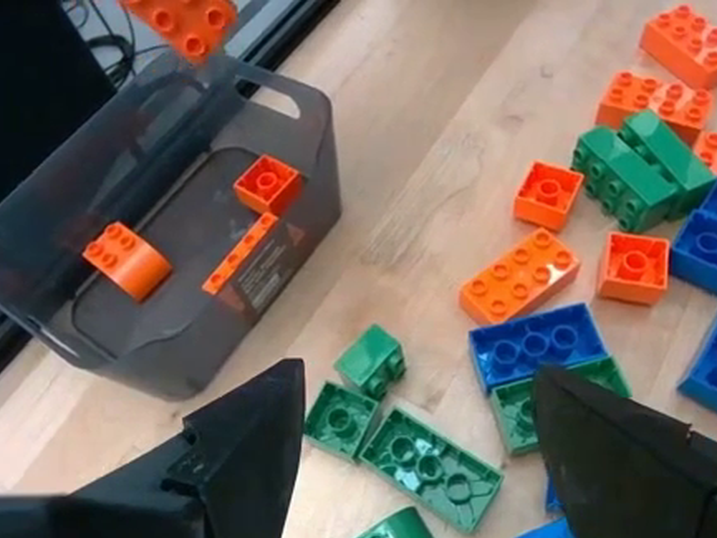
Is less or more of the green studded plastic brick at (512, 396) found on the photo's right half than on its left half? more
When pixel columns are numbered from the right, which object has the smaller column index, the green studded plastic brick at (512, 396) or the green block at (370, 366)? the green studded plastic brick
